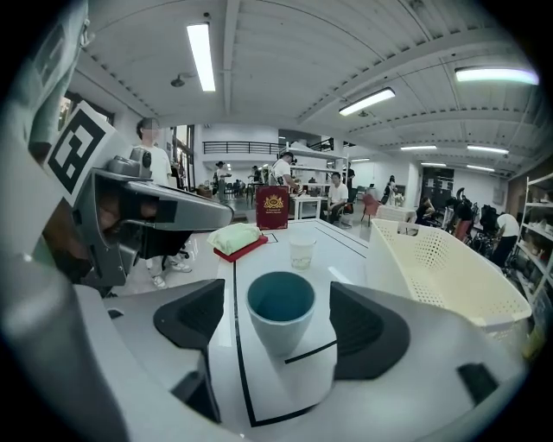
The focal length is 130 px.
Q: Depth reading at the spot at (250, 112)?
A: 287.4 centimetres
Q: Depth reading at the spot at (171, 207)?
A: 9.2 centimetres
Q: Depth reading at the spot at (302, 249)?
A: 31.8 centimetres
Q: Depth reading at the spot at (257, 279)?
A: 15.6 centimetres
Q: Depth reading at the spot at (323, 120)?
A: 312.2 centimetres
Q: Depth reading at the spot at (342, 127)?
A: 337.6 centimetres
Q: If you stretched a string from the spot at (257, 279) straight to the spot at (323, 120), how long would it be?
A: 440.6 centimetres
